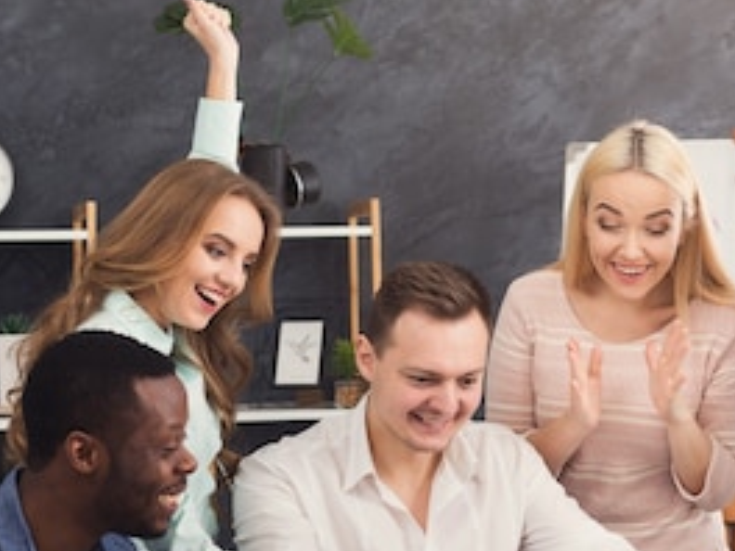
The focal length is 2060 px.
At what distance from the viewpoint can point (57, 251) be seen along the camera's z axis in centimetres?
469

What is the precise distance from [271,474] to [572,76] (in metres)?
2.17

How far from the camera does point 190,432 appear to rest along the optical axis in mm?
2979

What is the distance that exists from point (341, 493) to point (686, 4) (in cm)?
235

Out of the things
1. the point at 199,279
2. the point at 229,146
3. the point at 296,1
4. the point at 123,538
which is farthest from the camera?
the point at 296,1

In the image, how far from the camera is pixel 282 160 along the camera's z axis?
176 inches

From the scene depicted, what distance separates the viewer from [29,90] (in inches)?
185

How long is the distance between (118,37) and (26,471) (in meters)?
2.41

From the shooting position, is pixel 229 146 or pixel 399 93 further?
pixel 399 93

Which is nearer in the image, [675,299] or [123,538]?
[123,538]

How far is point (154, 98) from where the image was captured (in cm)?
474

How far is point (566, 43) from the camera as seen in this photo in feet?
16.2

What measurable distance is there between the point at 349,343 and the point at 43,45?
0.97 metres

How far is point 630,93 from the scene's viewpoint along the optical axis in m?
4.96

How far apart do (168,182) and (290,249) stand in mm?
1687

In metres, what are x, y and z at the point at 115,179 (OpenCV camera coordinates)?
(-0.57, -0.22, 4.73)

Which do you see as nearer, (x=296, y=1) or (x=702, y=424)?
(x=702, y=424)

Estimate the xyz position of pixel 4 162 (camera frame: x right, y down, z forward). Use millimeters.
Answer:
(-808, -250, 4626)

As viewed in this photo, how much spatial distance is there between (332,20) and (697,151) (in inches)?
36.5

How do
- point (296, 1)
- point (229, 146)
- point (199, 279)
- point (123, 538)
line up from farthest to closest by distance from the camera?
1. point (296, 1)
2. point (229, 146)
3. point (199, 279)
4. point (123, 538)

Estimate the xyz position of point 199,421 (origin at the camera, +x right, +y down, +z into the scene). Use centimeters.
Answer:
(-25, 21, 302)

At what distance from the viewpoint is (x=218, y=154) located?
375cm

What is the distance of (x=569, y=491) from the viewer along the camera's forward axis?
11.0ft
